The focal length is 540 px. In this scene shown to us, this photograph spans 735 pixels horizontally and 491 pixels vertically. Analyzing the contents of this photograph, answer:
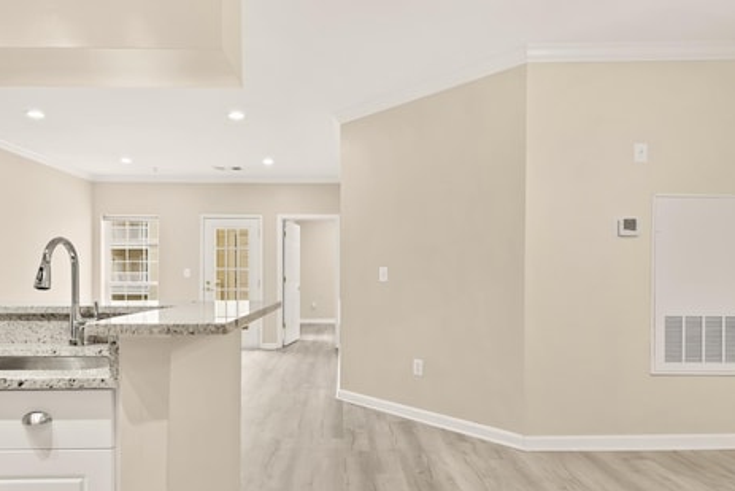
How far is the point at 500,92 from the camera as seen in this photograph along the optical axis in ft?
12.1

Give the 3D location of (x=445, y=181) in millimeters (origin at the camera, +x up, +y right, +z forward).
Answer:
(460, 568, 3992)

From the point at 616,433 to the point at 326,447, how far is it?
1.87 metres

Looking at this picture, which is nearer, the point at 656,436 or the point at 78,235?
the point at 656,436

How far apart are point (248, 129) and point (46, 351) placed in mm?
3831

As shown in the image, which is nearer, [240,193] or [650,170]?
[650,170]

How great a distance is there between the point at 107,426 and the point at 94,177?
23.9 feet

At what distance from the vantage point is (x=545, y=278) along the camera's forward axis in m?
3.47

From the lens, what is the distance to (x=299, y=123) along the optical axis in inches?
204

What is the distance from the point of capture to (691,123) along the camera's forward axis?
355 cm

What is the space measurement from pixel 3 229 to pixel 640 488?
638 cm

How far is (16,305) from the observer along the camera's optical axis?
205 centimetres

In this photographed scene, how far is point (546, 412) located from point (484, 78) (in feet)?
7.41

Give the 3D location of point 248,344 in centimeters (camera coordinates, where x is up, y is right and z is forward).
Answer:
(-143, -173, 767)

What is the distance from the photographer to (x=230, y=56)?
2203mm

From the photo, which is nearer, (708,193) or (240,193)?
(708,193)

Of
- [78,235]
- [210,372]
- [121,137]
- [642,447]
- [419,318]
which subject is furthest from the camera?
[78,235]

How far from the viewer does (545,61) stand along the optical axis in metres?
3.53

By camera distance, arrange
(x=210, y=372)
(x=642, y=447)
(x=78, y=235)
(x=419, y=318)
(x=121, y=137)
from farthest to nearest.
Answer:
(x=78, y=235) → (x=121, y=137) → (x=419, y=318) → (x=642, y=447) → (x=210, y=372)

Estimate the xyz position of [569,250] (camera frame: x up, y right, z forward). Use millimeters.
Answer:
(-36, 1287, 3481)

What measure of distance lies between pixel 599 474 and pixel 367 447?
4.49 ft

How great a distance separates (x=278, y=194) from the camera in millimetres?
7846

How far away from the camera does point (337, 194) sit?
25.9 ft
